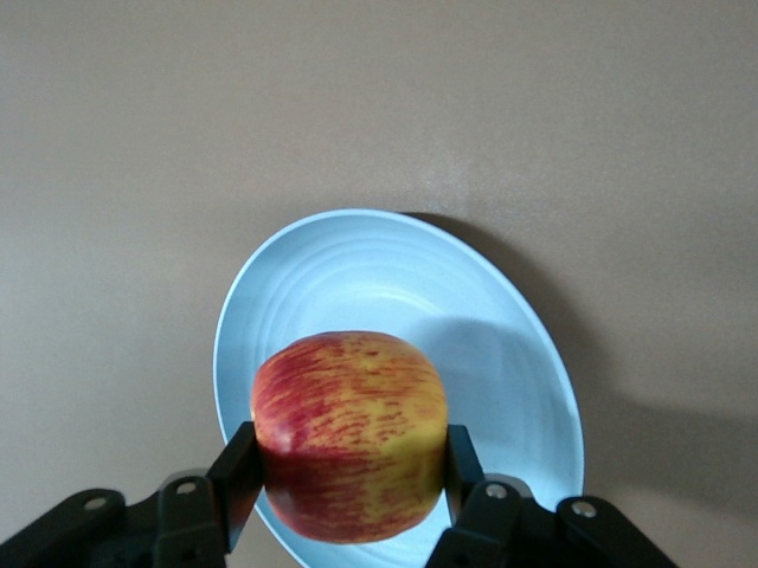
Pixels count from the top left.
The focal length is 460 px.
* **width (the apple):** 5.7 cm
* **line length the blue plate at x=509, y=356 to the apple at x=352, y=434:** 8.5 cm
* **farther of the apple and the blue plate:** the blue plate
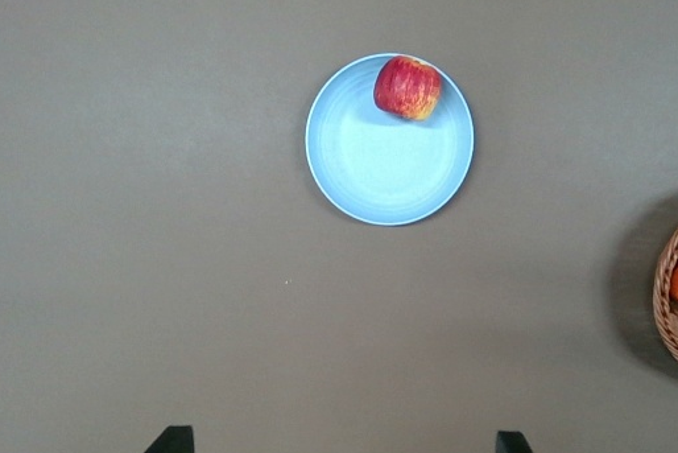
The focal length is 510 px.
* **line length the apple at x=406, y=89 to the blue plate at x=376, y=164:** 10.7 cm
